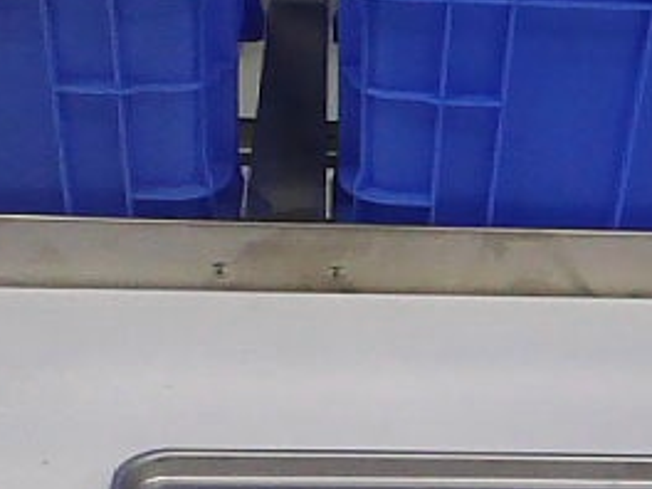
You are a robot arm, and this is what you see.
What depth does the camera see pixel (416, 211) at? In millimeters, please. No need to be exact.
Roughly 596 mm from the viewpoint.
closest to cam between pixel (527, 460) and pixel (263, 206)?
I'd say pixel (527, 460).
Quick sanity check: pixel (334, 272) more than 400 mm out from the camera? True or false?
true
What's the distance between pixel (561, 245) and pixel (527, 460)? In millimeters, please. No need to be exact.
Best guess: 163 mm.
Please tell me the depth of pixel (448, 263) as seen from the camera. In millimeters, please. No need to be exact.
Roughly 597 mm.
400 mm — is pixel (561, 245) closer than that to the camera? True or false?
false
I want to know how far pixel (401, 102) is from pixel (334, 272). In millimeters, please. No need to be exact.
approx 92 mm
